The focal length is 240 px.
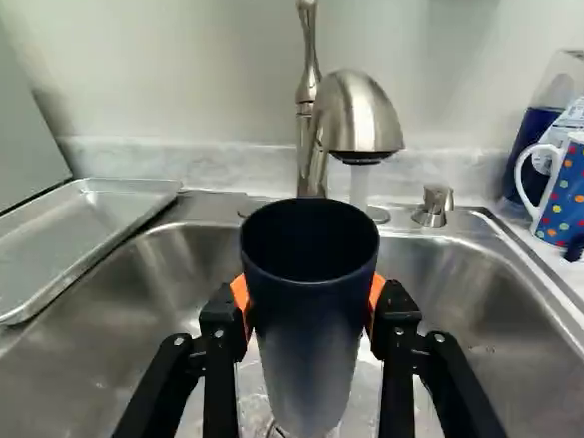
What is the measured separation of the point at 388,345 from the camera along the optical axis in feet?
0.36

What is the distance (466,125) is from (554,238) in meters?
0.22

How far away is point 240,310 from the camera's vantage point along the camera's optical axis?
13.4 cm

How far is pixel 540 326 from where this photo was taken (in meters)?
0.23

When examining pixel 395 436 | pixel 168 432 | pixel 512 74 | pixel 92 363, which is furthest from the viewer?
pixel 512 74

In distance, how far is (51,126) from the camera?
1.707 ft

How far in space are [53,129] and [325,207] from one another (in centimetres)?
67.0

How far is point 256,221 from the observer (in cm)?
12.6

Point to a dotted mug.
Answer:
(582,194)

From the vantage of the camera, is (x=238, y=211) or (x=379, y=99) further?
(x=238, y=211)

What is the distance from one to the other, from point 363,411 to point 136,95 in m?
0.66

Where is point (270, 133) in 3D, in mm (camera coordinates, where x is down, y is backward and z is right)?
(-161, -462, -41)

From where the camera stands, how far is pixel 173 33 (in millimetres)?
403

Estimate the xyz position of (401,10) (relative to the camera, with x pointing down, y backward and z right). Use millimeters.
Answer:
(-301, -342, 158)

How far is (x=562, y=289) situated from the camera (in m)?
0.25

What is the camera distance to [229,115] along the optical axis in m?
0.46

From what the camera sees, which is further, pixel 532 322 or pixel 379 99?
pixel 532 322

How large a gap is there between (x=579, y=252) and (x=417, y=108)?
309mm
